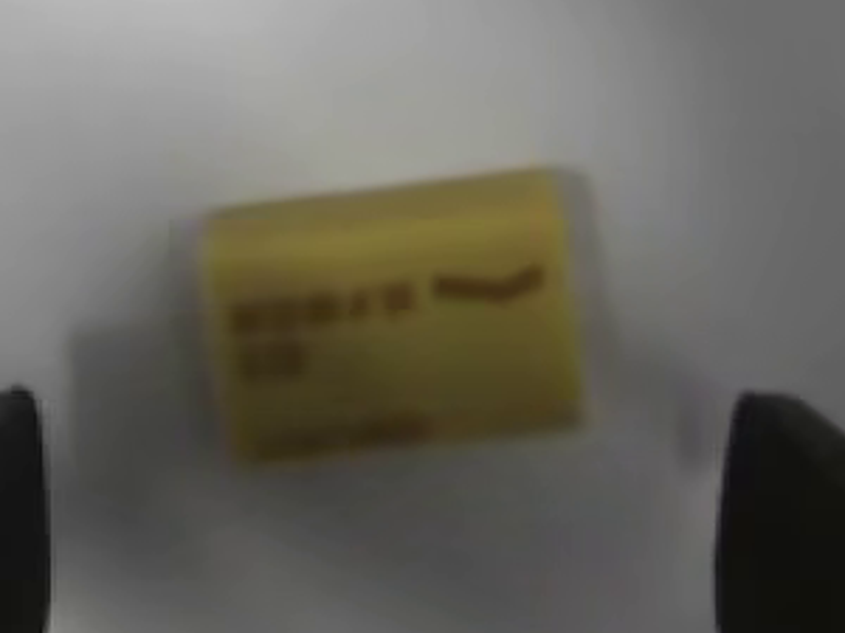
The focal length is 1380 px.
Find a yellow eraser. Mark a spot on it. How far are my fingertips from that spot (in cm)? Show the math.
Where the fingertips would meet: pixel (380, 532), depth: about 12.0 cm
Yellow eraser: pixel (390, 316), depth: about 12.0 cm
Ahead = object depth - fingertip depth = 12.0 - 12.0 = 0.0 cm
Right of the fingertips: about 0.1 cm
Down from the fingertips: about -1.9 cm
Total distance = sqrt(ahead^2 + right^2 + down^2) = sqrt(0.0^2 + 0.1^2 + (-1.9)^2) = 1.9 cm
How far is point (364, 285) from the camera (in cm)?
11.9
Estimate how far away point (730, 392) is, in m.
0.132
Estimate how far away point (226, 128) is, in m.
0.126
